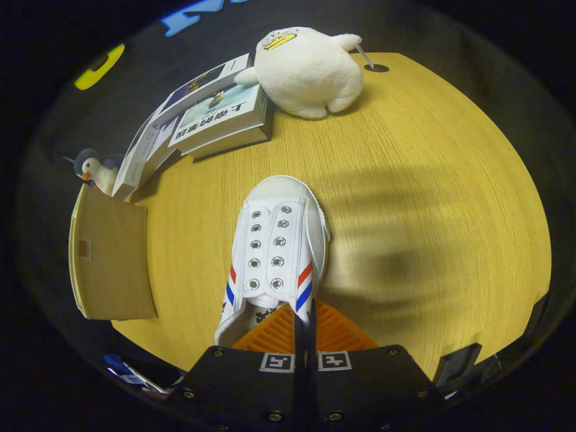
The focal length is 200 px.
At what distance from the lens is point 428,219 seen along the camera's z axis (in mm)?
176

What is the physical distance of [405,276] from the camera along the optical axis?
0.171 m

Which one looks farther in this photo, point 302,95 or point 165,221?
point 165,221

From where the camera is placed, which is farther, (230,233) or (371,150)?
(230,233)

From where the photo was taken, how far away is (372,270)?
7.31 inches

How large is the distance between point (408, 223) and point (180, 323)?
0.395m

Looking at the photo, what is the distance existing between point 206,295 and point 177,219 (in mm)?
156

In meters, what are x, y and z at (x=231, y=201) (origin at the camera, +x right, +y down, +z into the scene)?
(-0.080, -0.024, 0.272)

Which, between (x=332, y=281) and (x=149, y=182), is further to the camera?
(x=149, y=182)

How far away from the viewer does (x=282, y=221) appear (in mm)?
155

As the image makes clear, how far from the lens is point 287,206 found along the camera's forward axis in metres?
0.162

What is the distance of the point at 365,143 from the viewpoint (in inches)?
8.79

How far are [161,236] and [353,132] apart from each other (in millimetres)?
379

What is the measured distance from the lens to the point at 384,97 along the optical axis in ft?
0.761

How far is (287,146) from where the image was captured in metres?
0.264

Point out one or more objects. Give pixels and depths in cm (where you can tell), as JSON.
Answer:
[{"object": "brown cardboard box", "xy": [112, 258]}, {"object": "white canvas sneaker", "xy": [276, 251], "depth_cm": 14.2}, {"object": "round wooden table", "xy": [427, 198], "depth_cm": 18.1}, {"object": "small penguin toy", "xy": [95, 170]}, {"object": "white plush duck", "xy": [306, 68]}]

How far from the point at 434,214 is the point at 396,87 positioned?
0.867 feet

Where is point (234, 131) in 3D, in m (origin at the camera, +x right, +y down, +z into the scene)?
(-0.079, -0.140, 0.254)
